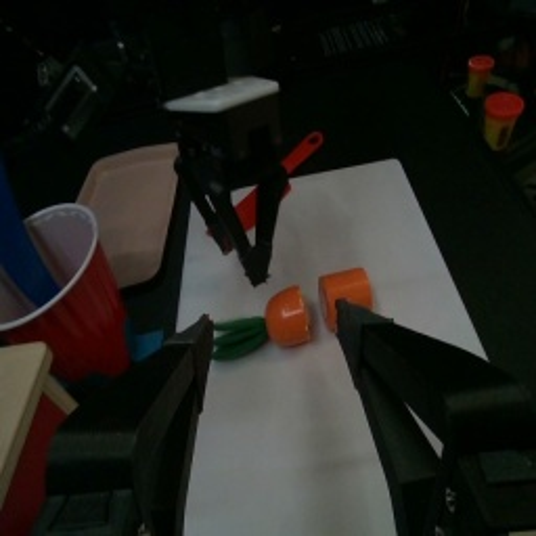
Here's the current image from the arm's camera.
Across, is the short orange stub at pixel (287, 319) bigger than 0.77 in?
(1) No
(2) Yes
2

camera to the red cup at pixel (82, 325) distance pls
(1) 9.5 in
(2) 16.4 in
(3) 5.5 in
1

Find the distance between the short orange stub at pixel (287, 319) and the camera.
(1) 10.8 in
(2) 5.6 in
1

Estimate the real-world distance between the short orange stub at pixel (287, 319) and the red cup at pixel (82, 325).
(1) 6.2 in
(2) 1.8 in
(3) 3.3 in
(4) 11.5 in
1

